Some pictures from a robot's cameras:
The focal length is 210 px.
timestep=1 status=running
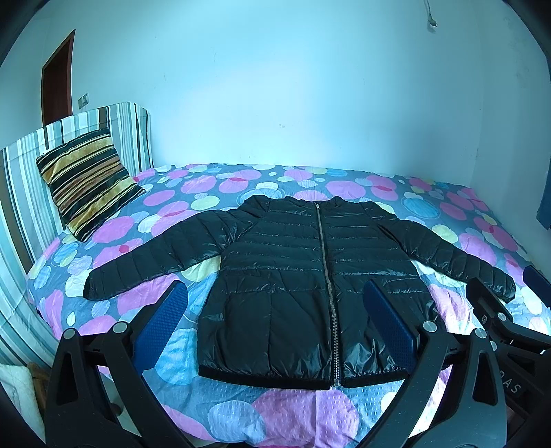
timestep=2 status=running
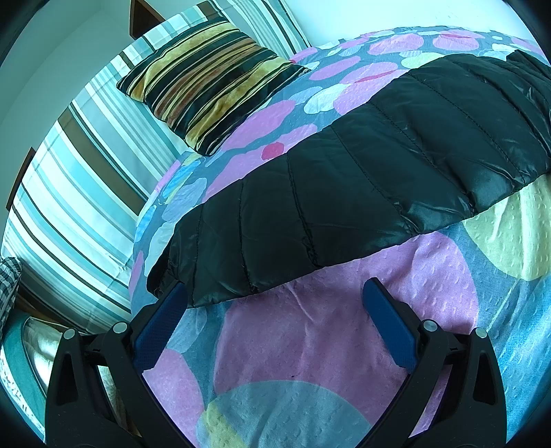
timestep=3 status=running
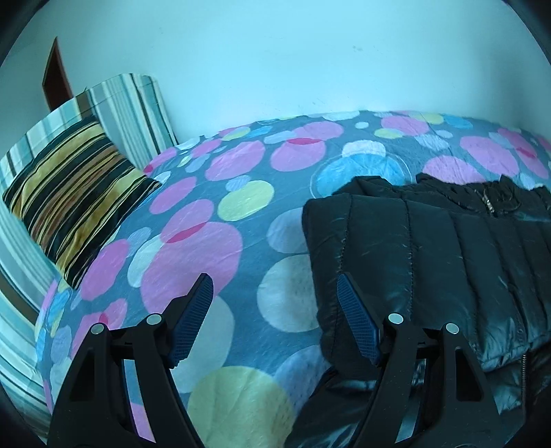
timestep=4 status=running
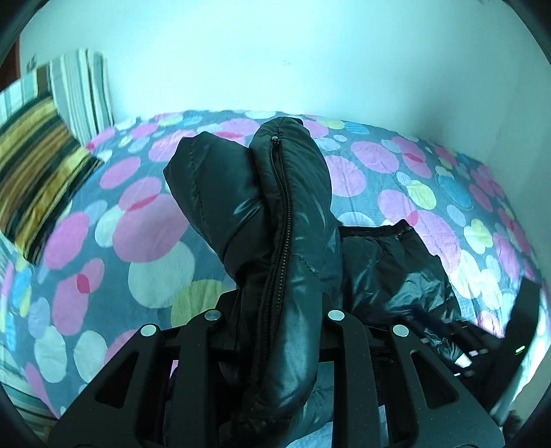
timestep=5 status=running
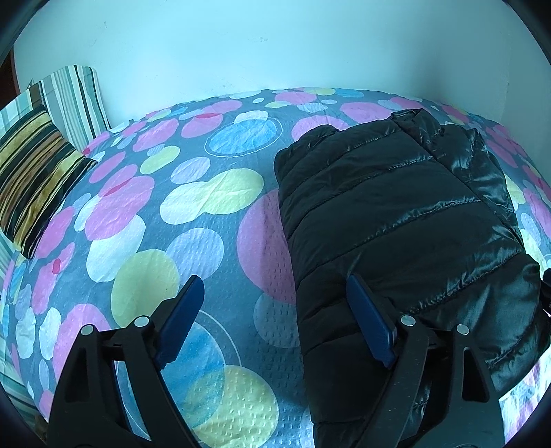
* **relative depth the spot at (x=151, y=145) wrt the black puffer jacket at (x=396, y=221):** 35.6 centimeters.
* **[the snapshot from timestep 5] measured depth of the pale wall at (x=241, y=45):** 51.8 centimeters.
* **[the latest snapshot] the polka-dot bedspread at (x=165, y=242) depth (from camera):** 24.9 centimeters.
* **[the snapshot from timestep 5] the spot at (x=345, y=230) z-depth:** 13.3 centimeters.
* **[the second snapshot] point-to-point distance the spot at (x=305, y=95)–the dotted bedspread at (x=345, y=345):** 40.4 centimeters.
